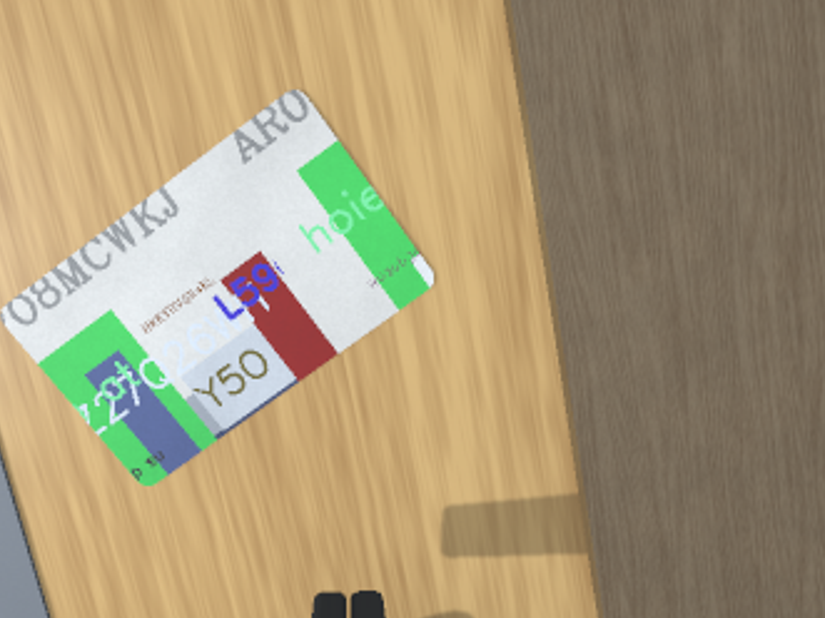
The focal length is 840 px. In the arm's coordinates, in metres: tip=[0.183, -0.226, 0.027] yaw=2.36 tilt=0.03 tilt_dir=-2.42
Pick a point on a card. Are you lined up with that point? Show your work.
Card: pixel (220, 290)
Spot straight below the gripper: (347, 541)
Offset right in the picture ~ -0.027 m
Offset up in the picture ~ 0.063 m
Picture right, in the arm's axes = (cos(yaw), sin(yaw)) = (cos(2.36), sin(2.36)) = (-0.710, 0.704)
Picture up, in the arm's axes = (-sin(yaw), cos(yaw)) = (-0.704, -0.710)
Move = offset right * picture right + offset up * picture up = -0.027 * (-0.710, 0.704) + 0.063 * (-0.704, -0.710) = (-0.025, -0.064) m
New position = tip + move = (0.183, -0.226) + (-0.025, -0.064) = (0.158, -0.290) m
Length of the move = sqrt((-0.025)**2 + (-0.064)**2) = 0.069 m
Lined up (within 0.02 m)? 0.069 >= 0.02, so no
